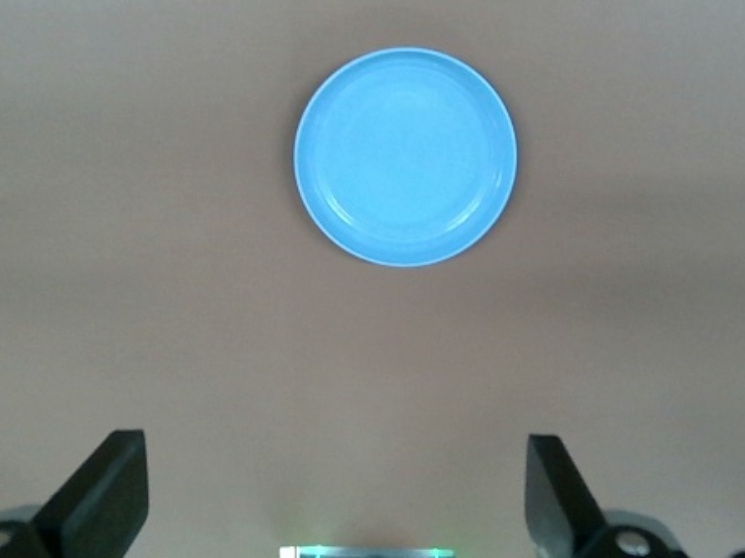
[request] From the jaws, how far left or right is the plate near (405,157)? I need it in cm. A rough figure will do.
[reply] 3 centimetres to the right
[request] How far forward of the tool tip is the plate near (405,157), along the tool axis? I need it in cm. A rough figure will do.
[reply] 43 centimetres
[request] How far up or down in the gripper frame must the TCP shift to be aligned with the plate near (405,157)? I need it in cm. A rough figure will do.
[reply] 6 centimetres up
